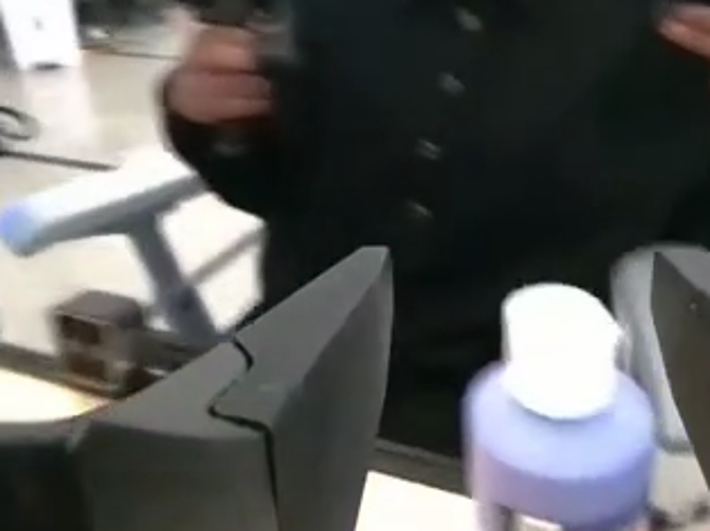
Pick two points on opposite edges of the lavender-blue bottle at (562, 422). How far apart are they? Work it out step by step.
Physical span ≈ 4.9 cm
Edges: (463, 422), (654, 422)
Apparent span = 654 - 463 = 191 px
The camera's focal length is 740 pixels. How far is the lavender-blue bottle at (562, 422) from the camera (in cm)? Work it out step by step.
Distance = focal length × physical span / apparent span = 740 × 4.9 / 191 = 19.0 cm
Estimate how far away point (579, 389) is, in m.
0.182
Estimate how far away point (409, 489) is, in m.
0.345
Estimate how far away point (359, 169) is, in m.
0.630
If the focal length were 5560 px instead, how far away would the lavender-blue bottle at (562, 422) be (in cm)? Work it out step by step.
Distance = focal length × physical span / apparent span = 5560 × 4.9 / 191 = 142.6 cm
